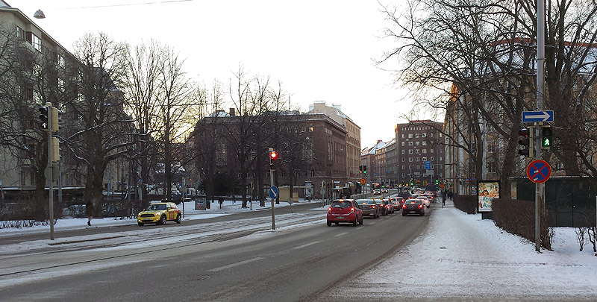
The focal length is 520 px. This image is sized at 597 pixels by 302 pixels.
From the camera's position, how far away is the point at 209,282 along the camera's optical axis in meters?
10.1

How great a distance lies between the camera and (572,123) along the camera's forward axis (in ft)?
51.8

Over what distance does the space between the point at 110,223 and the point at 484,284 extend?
31.3 meters

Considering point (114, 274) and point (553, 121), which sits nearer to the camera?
point (114, 274)

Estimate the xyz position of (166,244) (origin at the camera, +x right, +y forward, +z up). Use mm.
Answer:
(-4975, 19719, -3524)

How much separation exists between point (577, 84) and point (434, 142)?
1526 cm

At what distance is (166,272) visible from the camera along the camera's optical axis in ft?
37.6

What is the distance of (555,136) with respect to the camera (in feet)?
55.7

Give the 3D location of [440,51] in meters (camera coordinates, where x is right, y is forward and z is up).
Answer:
(6.83, 25.09, 4.77)

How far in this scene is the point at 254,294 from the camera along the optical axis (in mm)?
8969

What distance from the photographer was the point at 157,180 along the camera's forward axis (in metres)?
76.2

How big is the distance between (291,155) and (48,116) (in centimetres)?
4884

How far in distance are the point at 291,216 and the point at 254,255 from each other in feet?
99.0

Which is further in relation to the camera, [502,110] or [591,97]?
[502,110]

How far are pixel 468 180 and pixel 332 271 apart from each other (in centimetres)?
4900

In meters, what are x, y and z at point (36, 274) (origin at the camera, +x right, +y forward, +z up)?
(-5.64, 11.26, -2.67)

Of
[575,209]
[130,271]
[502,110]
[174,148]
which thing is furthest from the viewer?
[174,148]

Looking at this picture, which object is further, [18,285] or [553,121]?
[553,121]

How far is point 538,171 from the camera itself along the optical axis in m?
14.1

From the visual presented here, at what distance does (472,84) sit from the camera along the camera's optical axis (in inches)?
1058

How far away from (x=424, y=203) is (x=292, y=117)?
23114 millimetres

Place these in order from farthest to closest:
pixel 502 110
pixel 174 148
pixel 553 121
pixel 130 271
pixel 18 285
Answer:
pixel 174 148 → pixel 502 110 → pixel 553 121 → pixel 130 271 → pixel 18 285

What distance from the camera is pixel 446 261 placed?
1376 cm
